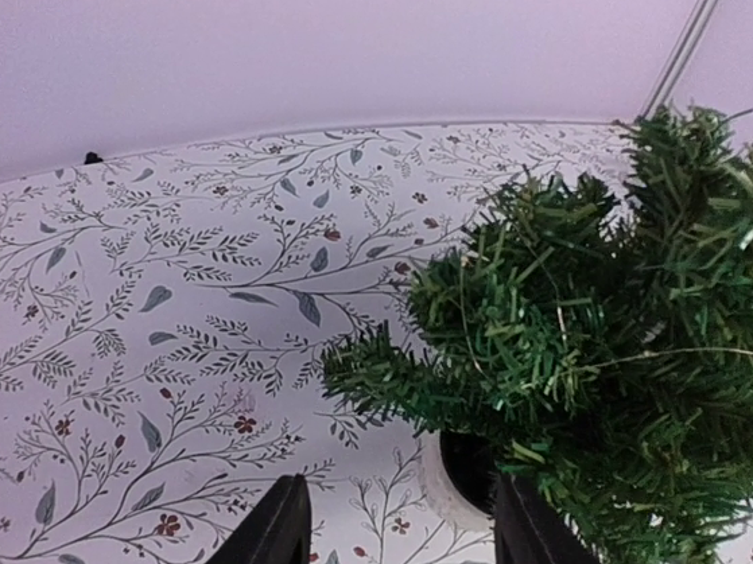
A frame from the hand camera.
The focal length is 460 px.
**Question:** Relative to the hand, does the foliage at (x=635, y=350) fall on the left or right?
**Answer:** Right.

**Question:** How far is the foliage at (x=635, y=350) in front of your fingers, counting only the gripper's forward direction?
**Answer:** The foliage at (x=635, y=350) is 2.4 inches ahead.

